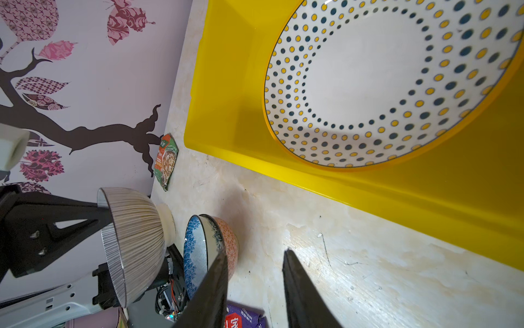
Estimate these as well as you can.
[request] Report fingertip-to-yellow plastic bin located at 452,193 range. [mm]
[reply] 180 mm
